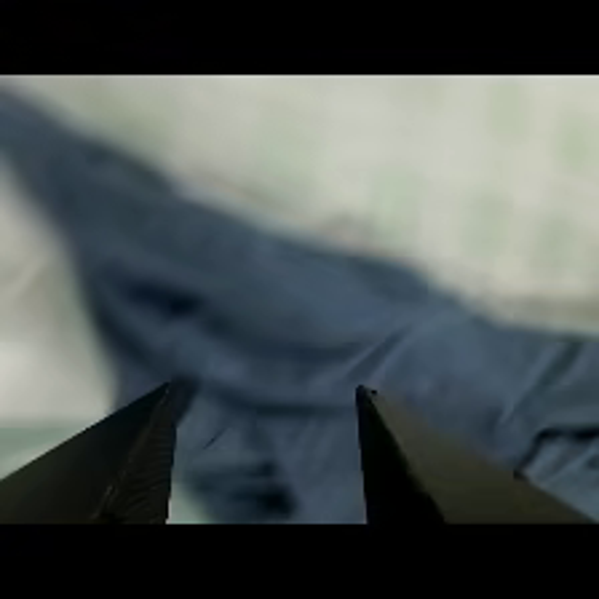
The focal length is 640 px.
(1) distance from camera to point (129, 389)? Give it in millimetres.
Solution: Roughly 286 millimetres
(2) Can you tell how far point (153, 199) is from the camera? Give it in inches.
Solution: Roughly 10.8 inches
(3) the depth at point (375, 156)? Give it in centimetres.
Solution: Roughly 33.9 centimetres
